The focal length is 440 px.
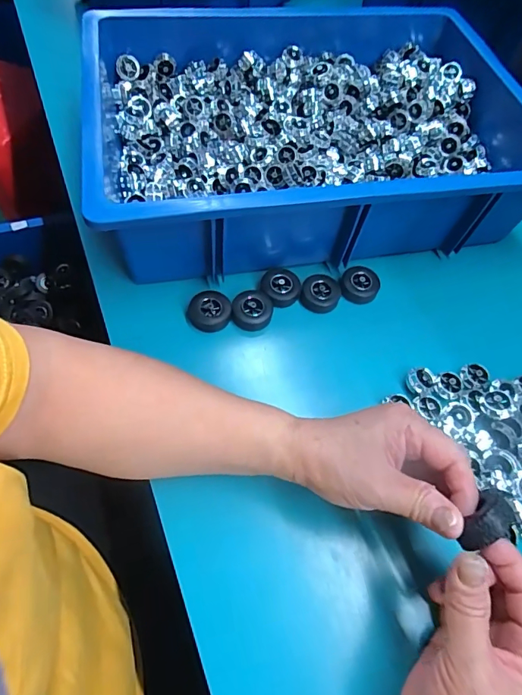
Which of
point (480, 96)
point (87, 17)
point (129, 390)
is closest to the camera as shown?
point (129, 390)

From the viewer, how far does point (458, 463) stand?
0.910ft

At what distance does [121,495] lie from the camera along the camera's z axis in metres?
0.520

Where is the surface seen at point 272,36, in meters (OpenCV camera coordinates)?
(0.015, -0.394, 0.518)

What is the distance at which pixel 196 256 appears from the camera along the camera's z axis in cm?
42.1

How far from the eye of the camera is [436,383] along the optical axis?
0.392 m

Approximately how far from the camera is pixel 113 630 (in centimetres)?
39.1

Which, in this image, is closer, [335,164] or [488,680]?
[488,680]

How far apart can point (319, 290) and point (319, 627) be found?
0.266 m

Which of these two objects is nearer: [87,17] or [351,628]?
[351,628]

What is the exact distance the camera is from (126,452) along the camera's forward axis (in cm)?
31.2

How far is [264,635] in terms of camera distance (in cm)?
30.9

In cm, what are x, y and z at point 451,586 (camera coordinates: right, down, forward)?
(10.5, 12.9, 25.3)

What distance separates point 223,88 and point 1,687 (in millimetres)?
560

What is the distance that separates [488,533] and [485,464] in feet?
0.333

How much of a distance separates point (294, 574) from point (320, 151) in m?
0.417

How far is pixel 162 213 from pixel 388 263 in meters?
0.264

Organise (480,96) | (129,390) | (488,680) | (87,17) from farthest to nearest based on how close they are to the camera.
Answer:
1. (480,96)
2. (87,17)
3. (129,390)
4. (488,680)

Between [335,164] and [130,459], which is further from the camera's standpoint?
[335,164]

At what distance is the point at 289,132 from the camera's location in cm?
48.6

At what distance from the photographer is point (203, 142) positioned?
0.467m

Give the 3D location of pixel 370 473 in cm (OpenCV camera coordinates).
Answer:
(6.6, 7.4, 27.2)

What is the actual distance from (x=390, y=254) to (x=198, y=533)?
0.326 metres
